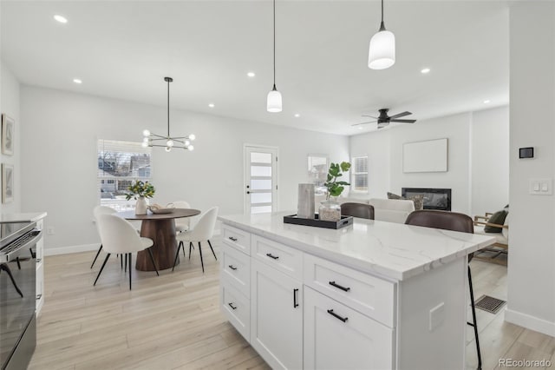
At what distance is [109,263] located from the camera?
3613 mm

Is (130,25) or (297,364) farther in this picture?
(130,25)

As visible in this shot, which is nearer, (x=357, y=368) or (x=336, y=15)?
(x=357, y=368)

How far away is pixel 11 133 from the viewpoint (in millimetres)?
3377

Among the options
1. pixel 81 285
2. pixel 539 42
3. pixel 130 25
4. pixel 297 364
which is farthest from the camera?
pixel 81 285

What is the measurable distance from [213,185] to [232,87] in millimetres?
2297

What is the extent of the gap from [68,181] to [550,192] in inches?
228

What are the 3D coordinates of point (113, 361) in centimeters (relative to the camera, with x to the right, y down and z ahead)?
(-108, 116, 169)

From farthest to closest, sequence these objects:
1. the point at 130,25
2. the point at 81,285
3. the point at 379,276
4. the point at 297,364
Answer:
the point at 81,285 > the point at 130,25 > the point at 297,364 > the point at 379,276

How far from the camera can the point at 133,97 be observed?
439 centimetres

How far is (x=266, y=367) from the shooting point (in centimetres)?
161

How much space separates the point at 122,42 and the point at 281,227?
2.62 metres

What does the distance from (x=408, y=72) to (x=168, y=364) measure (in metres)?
4.05

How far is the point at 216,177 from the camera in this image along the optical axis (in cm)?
557

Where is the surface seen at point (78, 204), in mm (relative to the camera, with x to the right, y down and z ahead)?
(-3230, 317, 4172)

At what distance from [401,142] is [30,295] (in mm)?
7252

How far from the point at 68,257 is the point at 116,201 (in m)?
1.06

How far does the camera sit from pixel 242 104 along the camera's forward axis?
15.9ft

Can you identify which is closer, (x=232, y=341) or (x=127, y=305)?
(x=232, y=341)

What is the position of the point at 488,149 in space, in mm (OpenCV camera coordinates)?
(4409, -733, 5367)

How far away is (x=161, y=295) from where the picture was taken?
264 centimetres

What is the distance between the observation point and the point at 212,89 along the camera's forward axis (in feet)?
13.2

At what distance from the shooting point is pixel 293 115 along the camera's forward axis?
562cm
